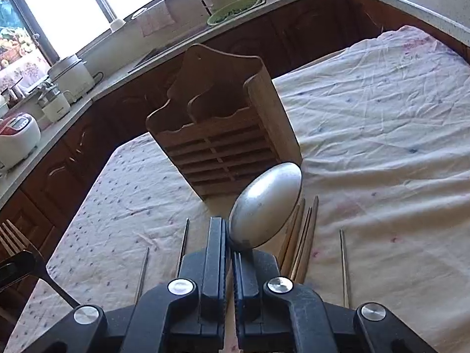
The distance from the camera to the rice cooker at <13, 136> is 1153 millimeters.
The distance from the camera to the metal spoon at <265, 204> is 105 millimeters.
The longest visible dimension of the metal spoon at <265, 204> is 37 millimeters.
